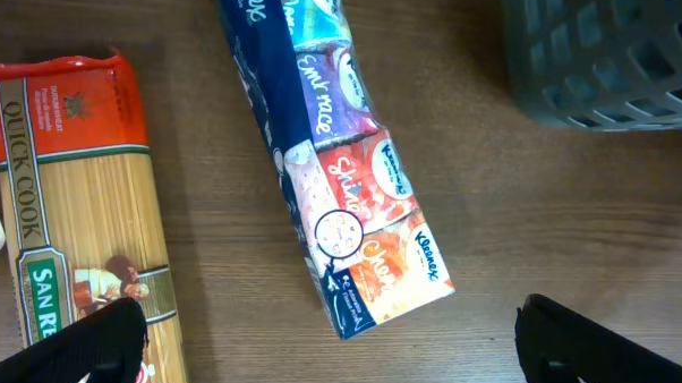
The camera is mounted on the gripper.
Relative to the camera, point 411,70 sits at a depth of 28.1 centimeters.
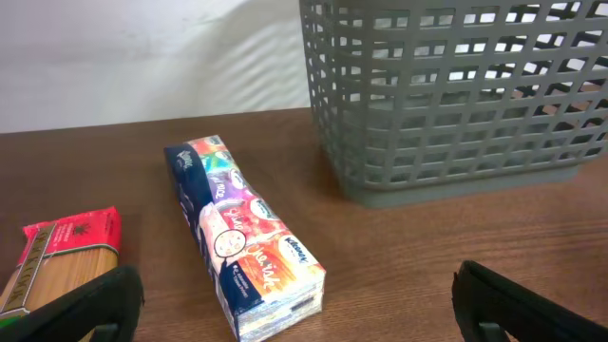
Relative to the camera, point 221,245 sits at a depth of 24.9 centimeters.
